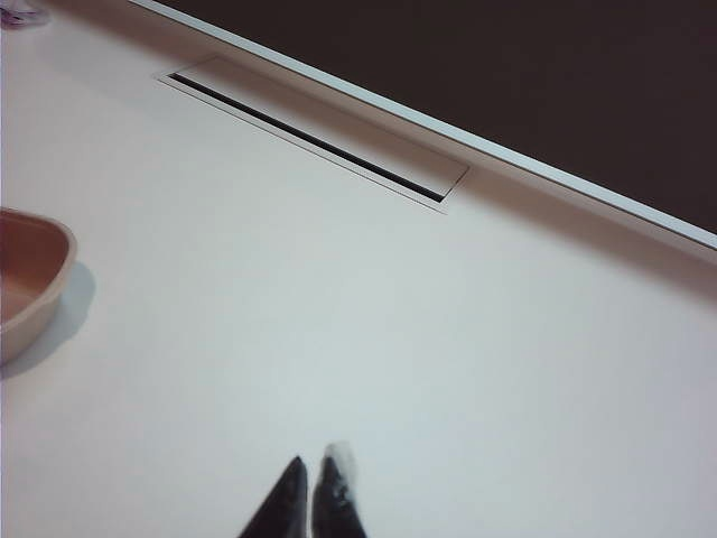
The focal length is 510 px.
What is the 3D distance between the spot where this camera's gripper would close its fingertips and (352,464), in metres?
0.23

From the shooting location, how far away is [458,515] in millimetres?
301

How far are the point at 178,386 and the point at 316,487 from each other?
0.357 feet

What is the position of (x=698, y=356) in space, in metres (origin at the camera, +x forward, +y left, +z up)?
(0.439, -0.286, -0.077)

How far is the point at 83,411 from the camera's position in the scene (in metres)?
0.30

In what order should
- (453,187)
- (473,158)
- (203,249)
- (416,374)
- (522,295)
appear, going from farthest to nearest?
(473,158) > (453,187) > (522,295) > (203,249) > (416,374)

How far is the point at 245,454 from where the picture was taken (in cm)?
30.3

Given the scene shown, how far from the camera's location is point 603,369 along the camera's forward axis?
1.337ft

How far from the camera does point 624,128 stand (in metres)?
0.54

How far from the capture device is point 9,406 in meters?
0.30

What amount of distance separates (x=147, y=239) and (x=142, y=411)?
6.33 inches

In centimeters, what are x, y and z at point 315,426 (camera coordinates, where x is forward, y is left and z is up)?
(32.4, 3.2, -10.1)

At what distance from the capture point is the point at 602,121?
542 millimetres

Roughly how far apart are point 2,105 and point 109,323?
1.071 ft

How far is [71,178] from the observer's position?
1.496 feet

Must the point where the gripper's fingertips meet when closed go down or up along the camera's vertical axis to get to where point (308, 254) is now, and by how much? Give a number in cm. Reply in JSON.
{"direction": "up", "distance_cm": 4.8}

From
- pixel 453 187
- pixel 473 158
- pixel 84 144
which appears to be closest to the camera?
pixel 84 144

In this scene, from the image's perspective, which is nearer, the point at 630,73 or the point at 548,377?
the point at 548,377

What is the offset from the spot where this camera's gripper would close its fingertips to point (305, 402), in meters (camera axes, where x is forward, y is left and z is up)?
(0.240, 0.030, -0.052)

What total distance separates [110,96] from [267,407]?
431mm

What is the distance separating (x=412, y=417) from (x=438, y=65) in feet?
1.39

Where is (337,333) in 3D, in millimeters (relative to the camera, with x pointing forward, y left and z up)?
(383, 20, -50)

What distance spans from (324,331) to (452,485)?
5.45 inches

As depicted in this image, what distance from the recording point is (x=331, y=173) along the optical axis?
0.54 m

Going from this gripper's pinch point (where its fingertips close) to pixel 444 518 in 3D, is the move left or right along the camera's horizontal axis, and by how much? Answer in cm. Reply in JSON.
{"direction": "right", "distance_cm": 5.5}

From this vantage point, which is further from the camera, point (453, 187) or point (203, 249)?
point (453, 187)

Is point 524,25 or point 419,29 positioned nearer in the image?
point 524,25
